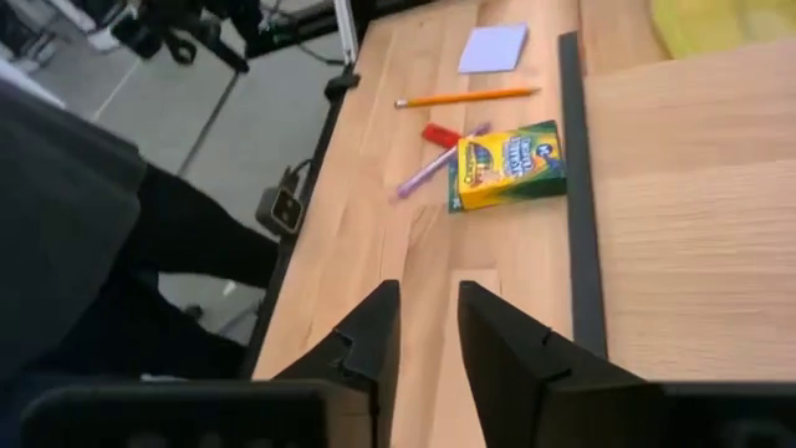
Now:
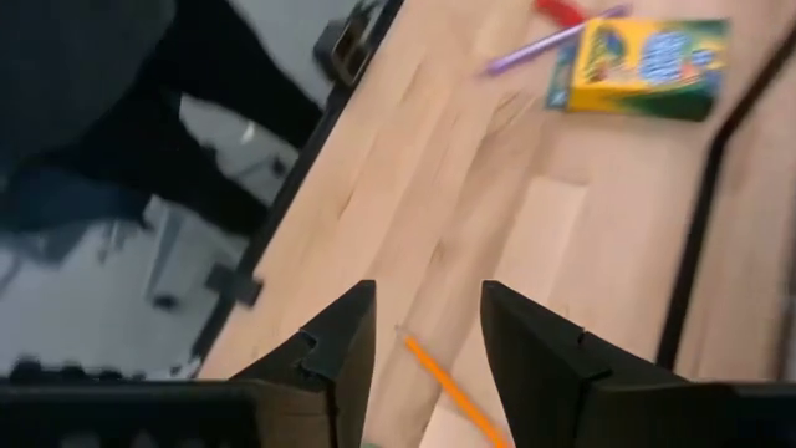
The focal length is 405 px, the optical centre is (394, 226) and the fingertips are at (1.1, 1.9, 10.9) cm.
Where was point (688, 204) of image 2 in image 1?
[568, 257]
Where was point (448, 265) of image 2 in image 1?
[404, 366]
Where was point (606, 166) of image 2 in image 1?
[504, 246]
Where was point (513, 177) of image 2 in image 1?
[438, 276]
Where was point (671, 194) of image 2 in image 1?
[556, 255]
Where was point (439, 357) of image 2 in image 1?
out of view
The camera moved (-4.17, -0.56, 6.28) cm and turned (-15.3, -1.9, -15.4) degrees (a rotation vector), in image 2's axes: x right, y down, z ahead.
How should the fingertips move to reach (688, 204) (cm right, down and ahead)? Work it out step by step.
Match in image 1: (568, 257)
Lens distortion: small
Corrected for the turn = (568, 257) rotated by (15.3, 1.9, 15.4) degrees = (584, 197)
Disparity in x = 584 − 688 = -104 px
Pixels from centre = 584 − 394 = 190 px
Depth = (focal length × move right − pixels from centre × move ahead) ÷ disparity = (405 × (-4.17) − 190 × 6.28) ÷ (-104) = (-1688.85 − 1193.2) ÷ (-104) = -2882.05 ÷ (-104) = 27.7 cm
Right of the camera ≈ 20.4 cm
Down from the camera ≈ -1.5 cm
Offset = (right, down, depth) − fingertips = (20.4, -1.5, 27.7) − (1.1, 1.9, 10.9) = (19.3, -3.4, 16.8) cm
Would the fingertips close on that exact spot? no
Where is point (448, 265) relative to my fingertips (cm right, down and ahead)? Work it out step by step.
Match in image 1: (404, 366)
Lens distortion: small
Corrected for the turn = (404, 366) rotated by (15.3, 1.9, 15.4) degrees = (395, 253)
Disparity in x = 395 − 448 = -53 px
Pixels from centre = 395 − 394 = 1 px
Depth = (focal length × move right − pixels from centre × move ahead) ÷ disparity = (405 × (-4.17) − 1 × 6.28) ÷ (-53) = (-1688.85 − 6.28) ÷ (-53) = -1695.13 ÷ (-53) = 32.0 cm
Right of the camera = (x − centre x) × depth ÷ focal length = (448 − 394) × 32.0 ÷ 405 = 4.3 cm
Down from the camera = (y − centre y) × depth ÷ focal length = (265 − 226) × 32.0 ÷ 405 = 3.1 cm
Offset = (right, down, depth) − fingertips = (4.3, 3.1, 32.0) − (1.1, 1.9, 10.9) = (3.2, 1.2, 21.1) cm
Would the fingertips close on that exact spot? no
